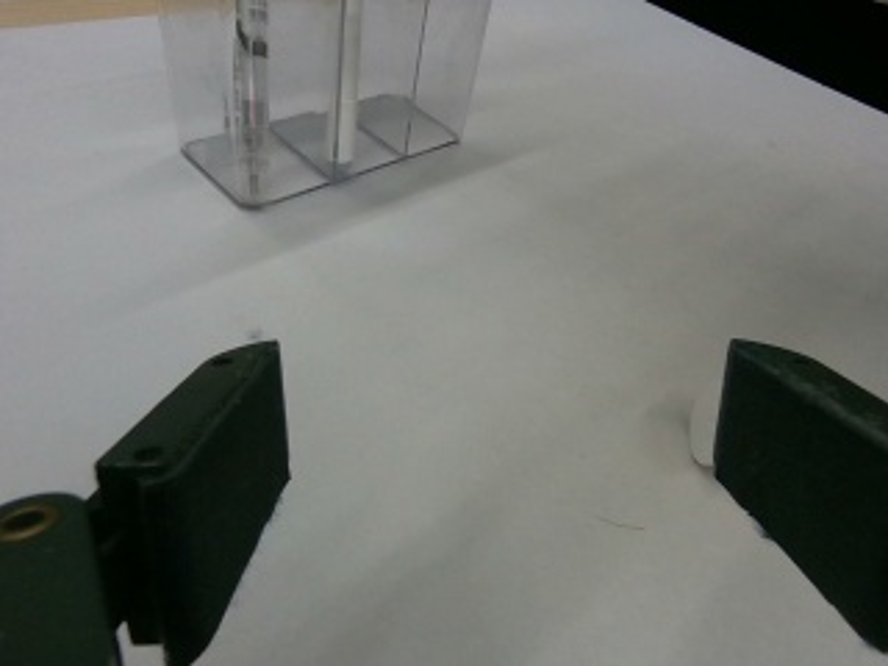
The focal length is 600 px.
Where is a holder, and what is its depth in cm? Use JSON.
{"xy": [326, 84], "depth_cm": 22.8}
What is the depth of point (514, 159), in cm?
31.3
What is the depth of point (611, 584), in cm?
16.0
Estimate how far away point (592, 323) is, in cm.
23.3
